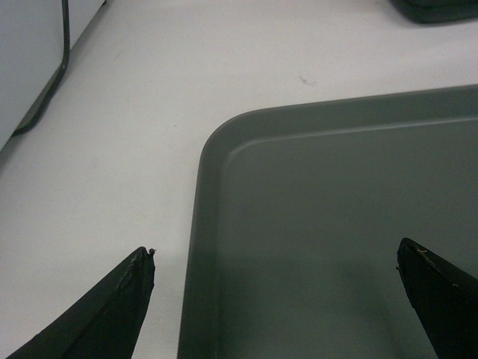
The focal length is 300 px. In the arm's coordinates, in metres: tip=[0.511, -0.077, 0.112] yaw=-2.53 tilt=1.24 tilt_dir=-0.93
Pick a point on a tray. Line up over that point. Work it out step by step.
Tray: at (311, 192)
Going straight down, the gripper lands at: (274, 292)
Error right in the picture ≈ 0.024 m
Error up in the picture ≈ 0.052 m
Picture right, in the arm's axes = (cos(yaw), sin(yaw)) = (cos(-2.53), sin(-2.53)) = (-0.819, -0.574)
Picture up, in the arm's axes = (-sin(yaw), cos(yaw)) = (0.574, -0.819)
Move = error right * picture right + error up * picture up = 0.024 * (-0.819, -0.574) + 0.052 * (0.574, -0.819) = (0.010, -0.056) m
New position = tip + move = (0.511, -0.077) + (0.010, -0.056) = (0.521, -0.133) m
Length of the move = sqrt(0.010^2 + (-0.056)^2) = 0.057 m
Lined up already (within 0.02 m)? 0.057 >= 0.02, so no
